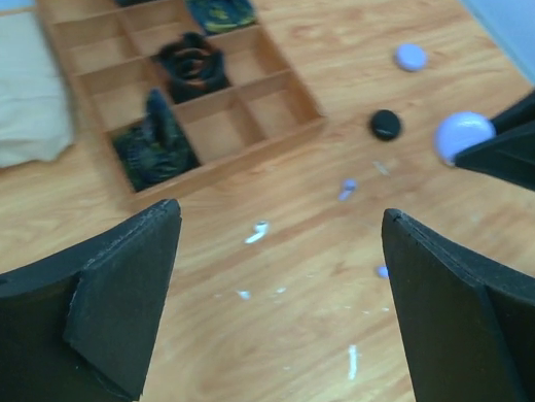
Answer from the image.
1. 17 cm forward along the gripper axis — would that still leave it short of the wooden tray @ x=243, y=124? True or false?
True
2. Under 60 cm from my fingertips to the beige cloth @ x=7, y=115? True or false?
True
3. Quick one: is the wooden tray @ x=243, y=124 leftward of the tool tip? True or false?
True
